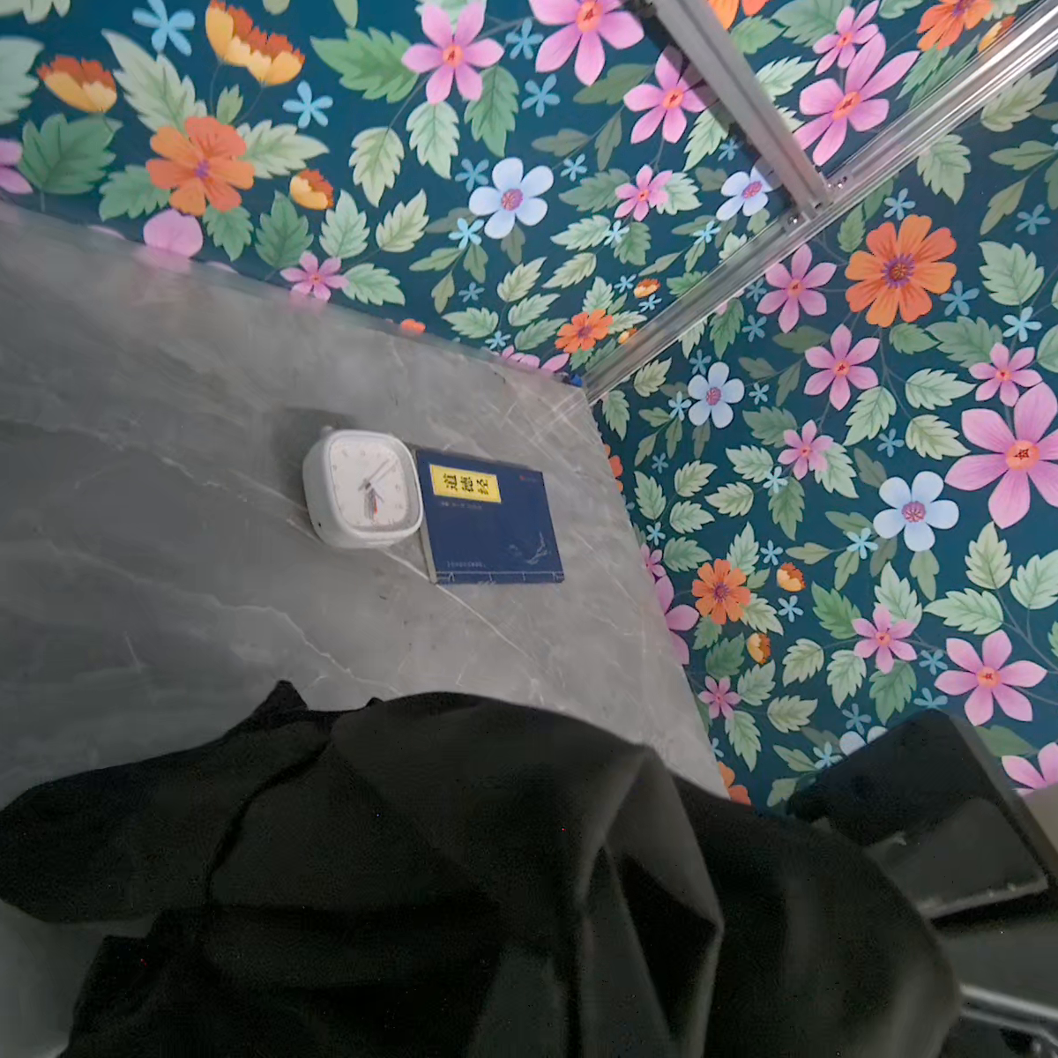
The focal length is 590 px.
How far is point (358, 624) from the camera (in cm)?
49.4
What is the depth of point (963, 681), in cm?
69.4
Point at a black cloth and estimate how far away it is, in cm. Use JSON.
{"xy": [554, 942], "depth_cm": 7.1}
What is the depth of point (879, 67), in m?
0.597
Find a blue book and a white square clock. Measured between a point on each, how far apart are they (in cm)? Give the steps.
Blue book: at (489, 538), depth ≈ 63.4 cm
White square clock: at (360, 465), depth ≈ 51.2 cm
Difference across the image ≈ 11.1 cm
Depth difference = 63.4 - 51.2 = 12.2 cm
Distance = sqrt(difference across the image^2 + depth difference^2) = sqrt(11.1^2 + 12.2^2) = 16.5 cm
